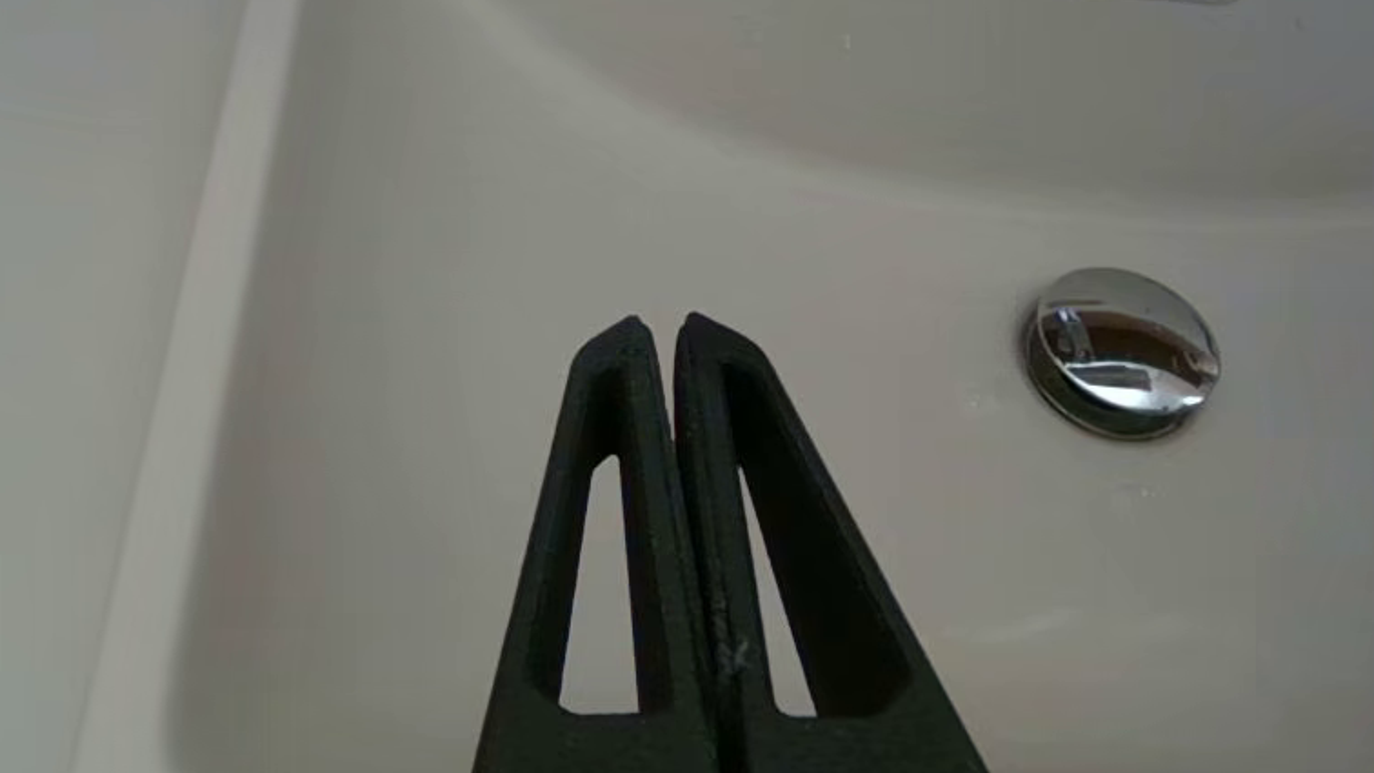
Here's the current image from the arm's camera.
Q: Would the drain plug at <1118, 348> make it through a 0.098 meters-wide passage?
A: Yes.
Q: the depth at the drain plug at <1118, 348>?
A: 0.431 meters.
